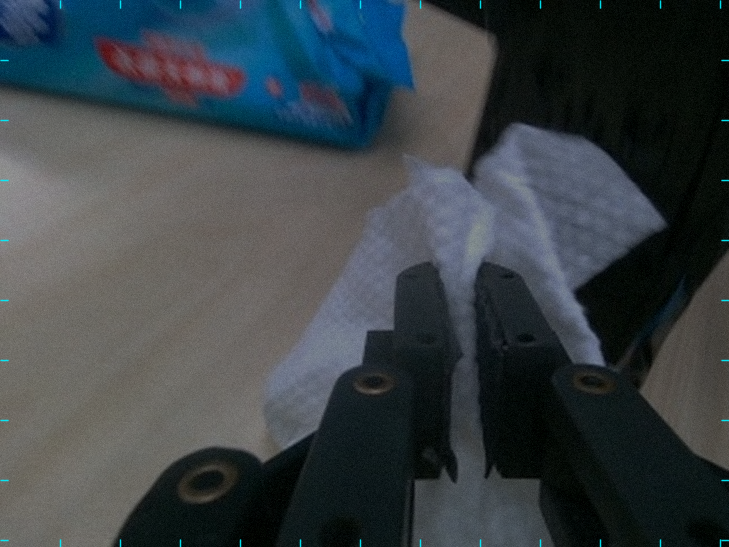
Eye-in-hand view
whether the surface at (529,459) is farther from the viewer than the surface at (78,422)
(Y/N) N.
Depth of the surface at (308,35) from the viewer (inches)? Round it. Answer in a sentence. The distance between the camera and the surface at (308,35) comes out to 9 in.
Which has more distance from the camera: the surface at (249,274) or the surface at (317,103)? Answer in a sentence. Between the surface at (317,103) and the surface at (249,274), the object deeper in the scene is the surface at (317,103).
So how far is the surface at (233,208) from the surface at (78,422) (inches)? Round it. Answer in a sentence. The distance from the surface at (233,208) to the surface at (78,422) is 4 in.
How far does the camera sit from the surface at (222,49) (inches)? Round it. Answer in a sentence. The range from the camera to the surface at (222,49) is 9 in.
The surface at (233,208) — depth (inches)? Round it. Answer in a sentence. Measured from the camera, the surface at (233,208) is 9 in away.
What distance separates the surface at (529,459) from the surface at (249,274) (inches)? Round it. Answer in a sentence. A straight line from the surface at (529,459) to the surface at (249,274) would be 6 in long.
